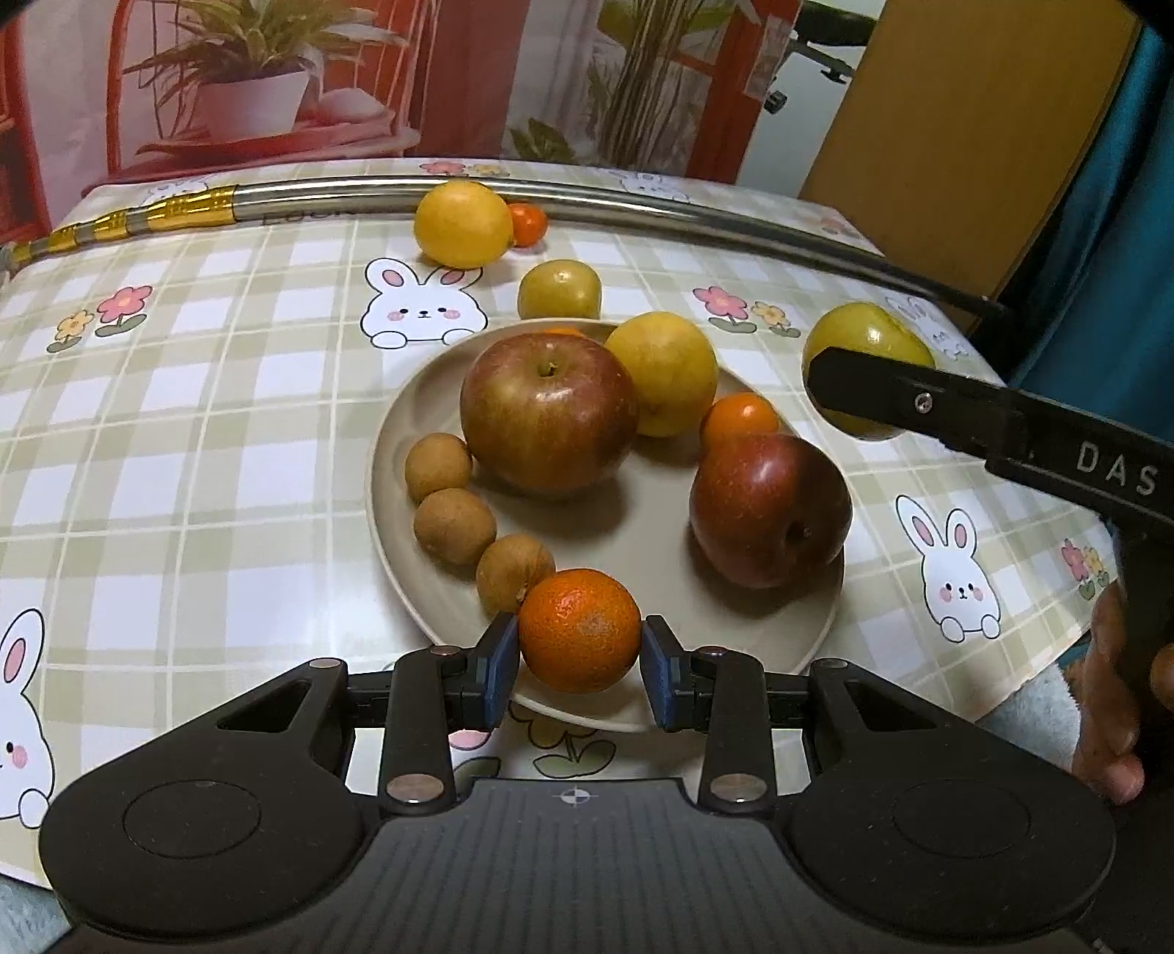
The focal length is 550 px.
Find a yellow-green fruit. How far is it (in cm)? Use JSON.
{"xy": [670, 359], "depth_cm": 22.2}
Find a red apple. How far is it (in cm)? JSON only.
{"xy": [768, 501], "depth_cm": 18.2}
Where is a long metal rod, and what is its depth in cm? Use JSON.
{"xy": [348, 194], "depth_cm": 33.0}
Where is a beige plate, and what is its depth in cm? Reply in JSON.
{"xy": [629, 528], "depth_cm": 22.8}
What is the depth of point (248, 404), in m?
0.226
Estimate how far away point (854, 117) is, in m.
0.530
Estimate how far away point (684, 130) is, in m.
0.664
